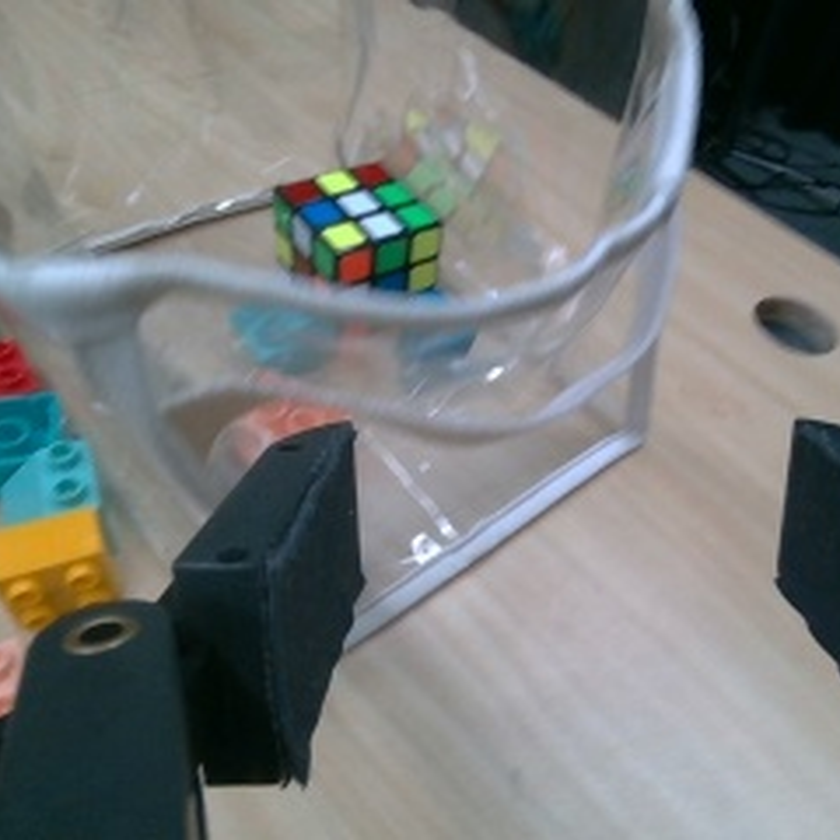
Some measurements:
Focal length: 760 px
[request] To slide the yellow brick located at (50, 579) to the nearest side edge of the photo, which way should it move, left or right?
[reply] Left
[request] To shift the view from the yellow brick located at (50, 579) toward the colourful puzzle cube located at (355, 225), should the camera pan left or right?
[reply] Right
